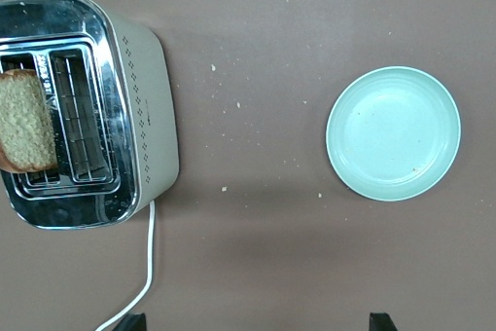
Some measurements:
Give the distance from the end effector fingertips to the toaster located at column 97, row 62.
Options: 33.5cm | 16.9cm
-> 33.5cm
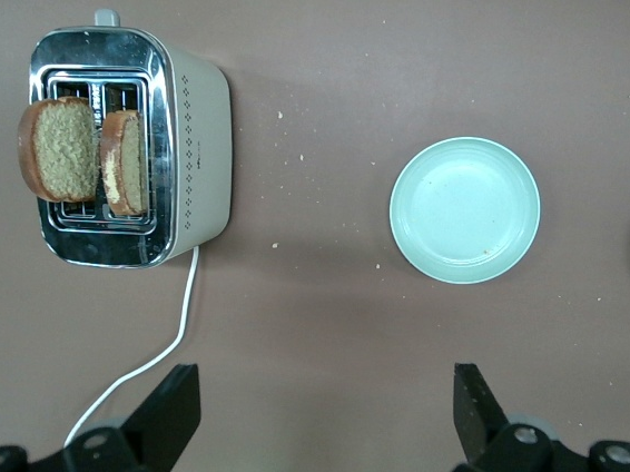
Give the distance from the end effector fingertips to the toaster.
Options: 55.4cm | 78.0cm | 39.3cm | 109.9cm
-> 39.3cm
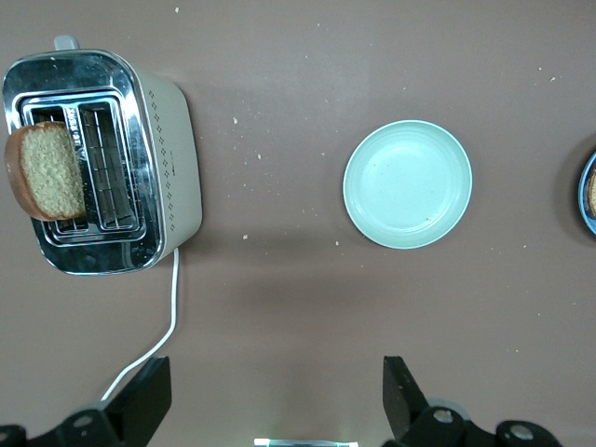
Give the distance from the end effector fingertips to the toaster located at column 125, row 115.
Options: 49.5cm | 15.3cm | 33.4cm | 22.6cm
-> 33.4cm
